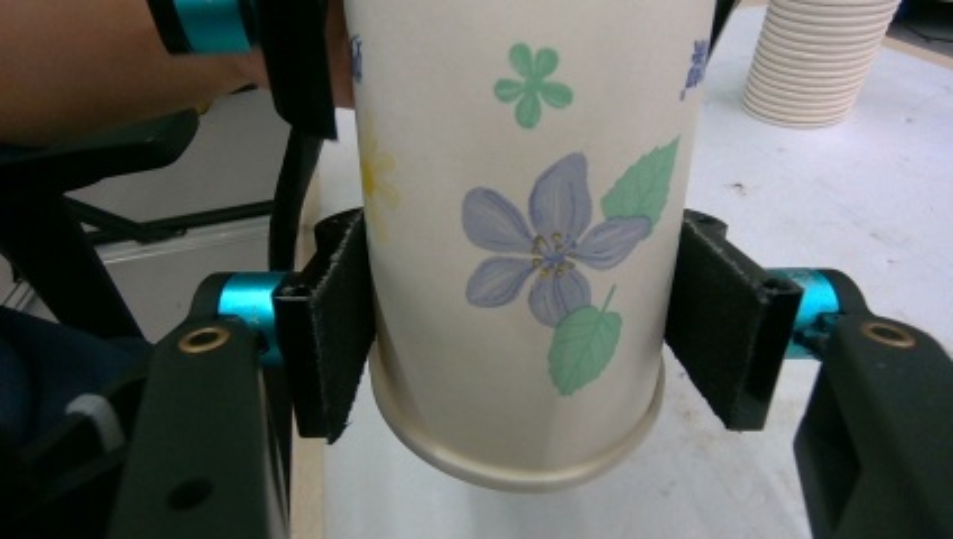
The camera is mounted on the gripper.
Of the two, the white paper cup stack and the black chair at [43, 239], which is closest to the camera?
The white paper cup stack
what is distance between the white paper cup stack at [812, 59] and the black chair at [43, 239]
22.6 inches
